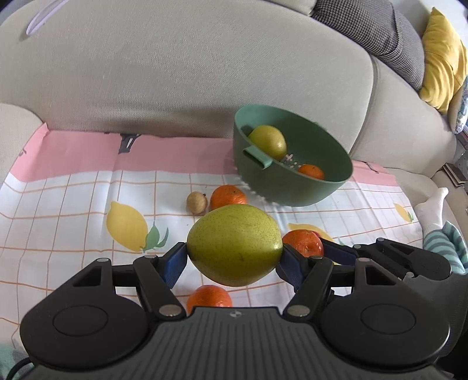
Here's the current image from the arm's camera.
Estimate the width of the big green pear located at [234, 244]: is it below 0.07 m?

yes

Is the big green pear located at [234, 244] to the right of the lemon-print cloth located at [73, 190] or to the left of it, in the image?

right

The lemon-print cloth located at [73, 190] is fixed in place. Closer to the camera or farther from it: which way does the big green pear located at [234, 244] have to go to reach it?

farther

